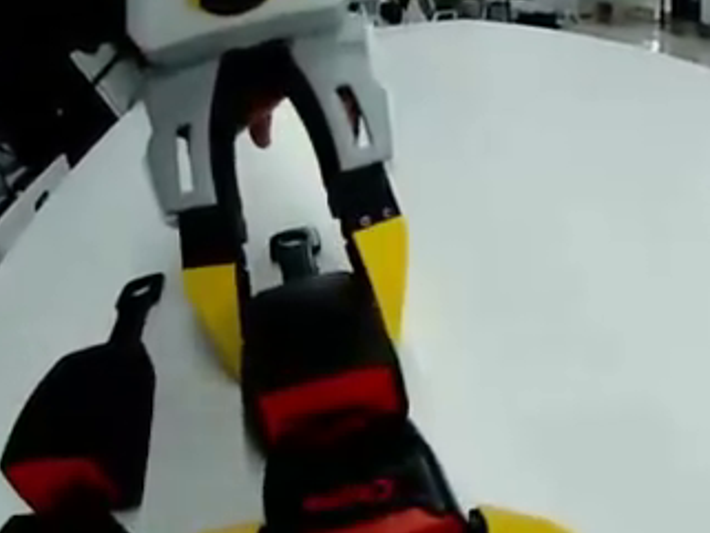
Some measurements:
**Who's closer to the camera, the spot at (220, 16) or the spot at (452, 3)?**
The spot at (220, 16).

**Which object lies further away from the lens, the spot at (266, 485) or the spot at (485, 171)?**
The spot at (485, 171).

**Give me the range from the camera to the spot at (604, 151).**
0.335 meters.

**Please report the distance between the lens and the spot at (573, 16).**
4.583 meters.

